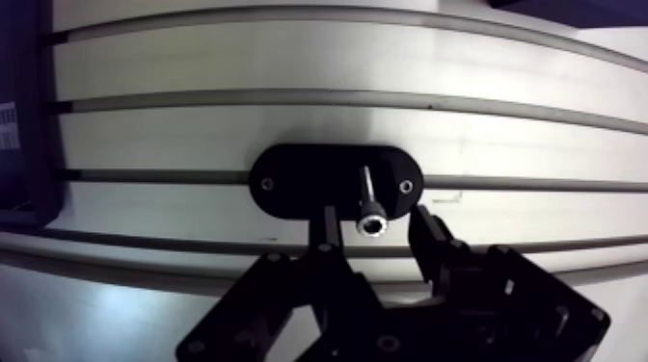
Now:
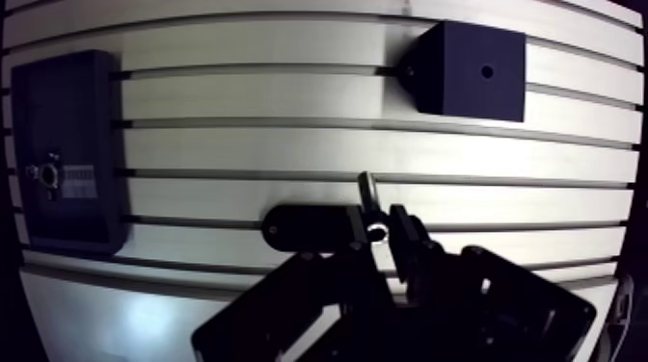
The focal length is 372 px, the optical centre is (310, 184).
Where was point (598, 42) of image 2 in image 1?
out of view
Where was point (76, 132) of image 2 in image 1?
out of view
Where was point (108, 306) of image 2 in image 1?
[51, 297]
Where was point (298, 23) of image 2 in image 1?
out of view
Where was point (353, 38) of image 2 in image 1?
out of view
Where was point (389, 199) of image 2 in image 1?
[447, 137]
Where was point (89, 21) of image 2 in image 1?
out of view
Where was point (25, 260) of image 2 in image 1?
out of view
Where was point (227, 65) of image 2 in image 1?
out of view
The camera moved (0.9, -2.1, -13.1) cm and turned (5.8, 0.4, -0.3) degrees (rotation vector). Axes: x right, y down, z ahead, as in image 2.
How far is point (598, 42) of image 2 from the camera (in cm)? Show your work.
In image 1: out of view, so can't triangulate
Depth by eye ≈ 30.4 cm
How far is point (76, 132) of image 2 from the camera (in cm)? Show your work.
In image 1: out of view, so can't triangulate
Depth by eye ≈ 33.4 cm
